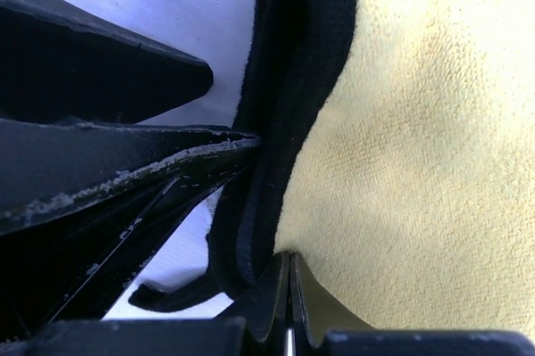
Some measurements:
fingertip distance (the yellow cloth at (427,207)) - 6 cm.
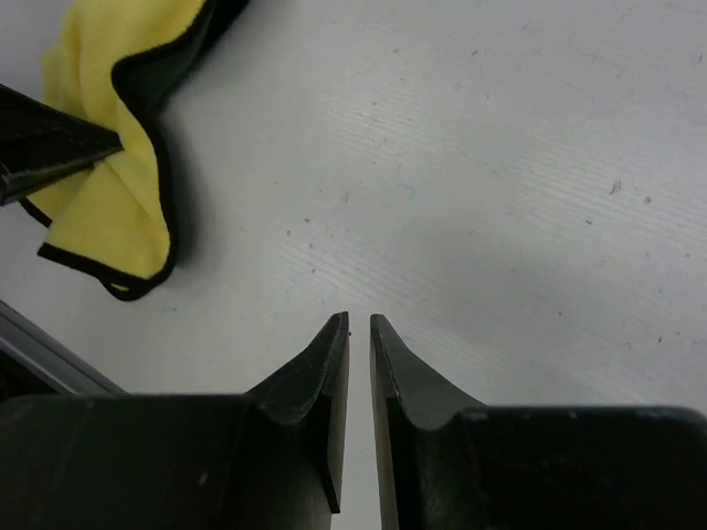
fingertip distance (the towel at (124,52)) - 26 cm.
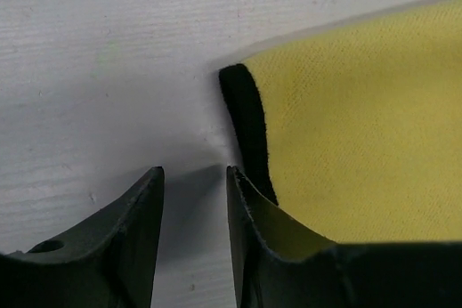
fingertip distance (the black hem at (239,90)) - 4 cm.
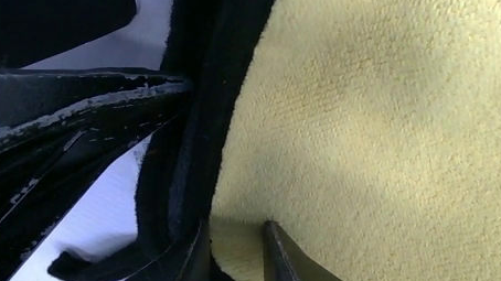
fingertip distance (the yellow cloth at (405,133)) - 6 cm.
